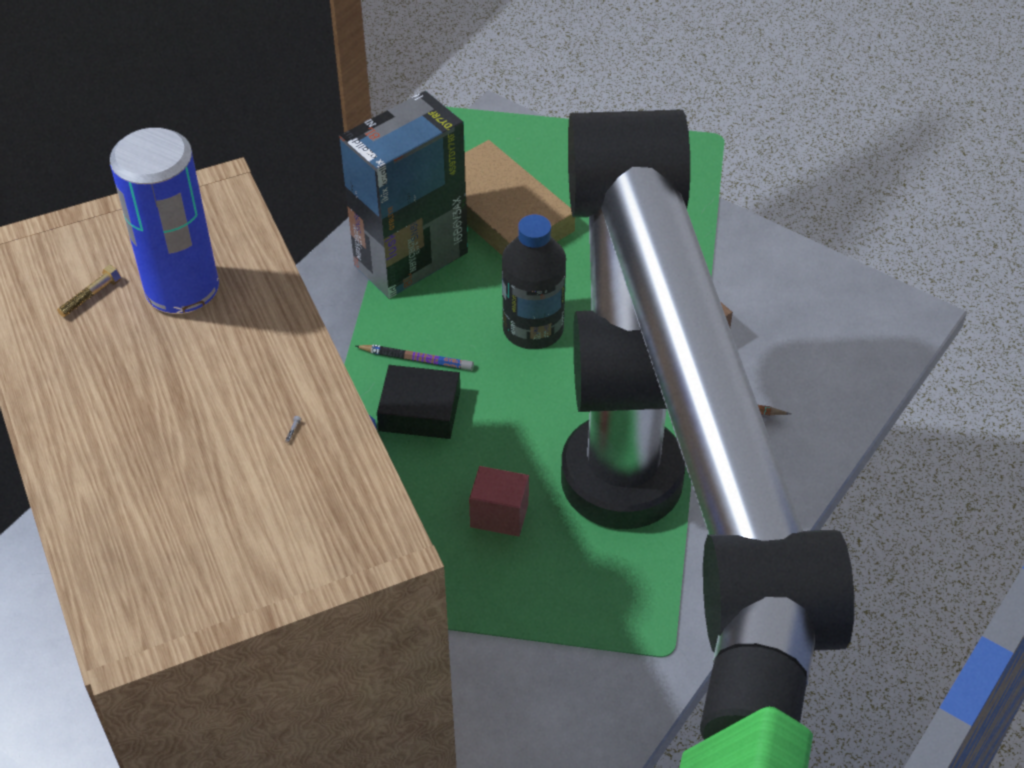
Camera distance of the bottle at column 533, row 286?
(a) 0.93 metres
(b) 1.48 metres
(b)
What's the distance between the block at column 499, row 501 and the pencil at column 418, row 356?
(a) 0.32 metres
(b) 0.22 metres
(b)
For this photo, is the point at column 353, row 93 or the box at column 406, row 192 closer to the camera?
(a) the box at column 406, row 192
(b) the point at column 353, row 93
(a)
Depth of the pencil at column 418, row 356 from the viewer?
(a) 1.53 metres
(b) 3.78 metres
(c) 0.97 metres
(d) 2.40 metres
(a)
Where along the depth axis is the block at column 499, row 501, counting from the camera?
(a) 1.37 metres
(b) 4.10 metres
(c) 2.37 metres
(a)
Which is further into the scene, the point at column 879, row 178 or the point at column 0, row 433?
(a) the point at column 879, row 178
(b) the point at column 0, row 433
(a)
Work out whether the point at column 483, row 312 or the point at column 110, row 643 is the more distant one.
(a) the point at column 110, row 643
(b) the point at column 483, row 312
(b)
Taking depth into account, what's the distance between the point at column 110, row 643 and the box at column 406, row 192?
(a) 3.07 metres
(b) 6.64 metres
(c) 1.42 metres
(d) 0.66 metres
(d)
